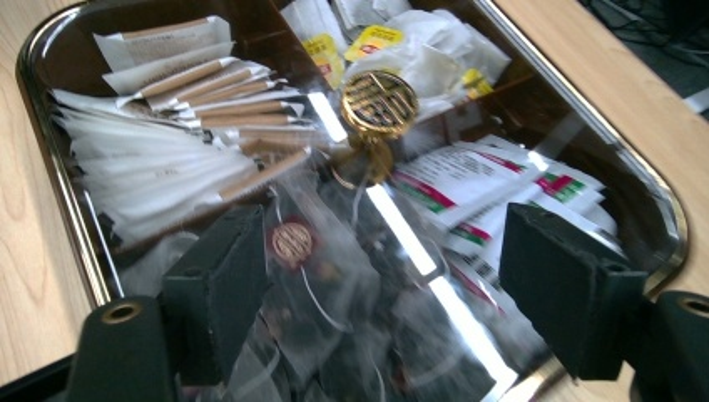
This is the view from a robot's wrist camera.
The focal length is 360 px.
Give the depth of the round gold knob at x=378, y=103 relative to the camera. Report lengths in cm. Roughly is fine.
15 centimetres.
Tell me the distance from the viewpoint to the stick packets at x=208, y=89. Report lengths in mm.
198 millimetres.
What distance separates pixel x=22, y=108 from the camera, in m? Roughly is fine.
0.22 metres.
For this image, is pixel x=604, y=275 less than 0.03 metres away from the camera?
No.
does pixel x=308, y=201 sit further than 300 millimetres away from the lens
No.
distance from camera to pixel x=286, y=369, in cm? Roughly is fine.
13 centimetres.
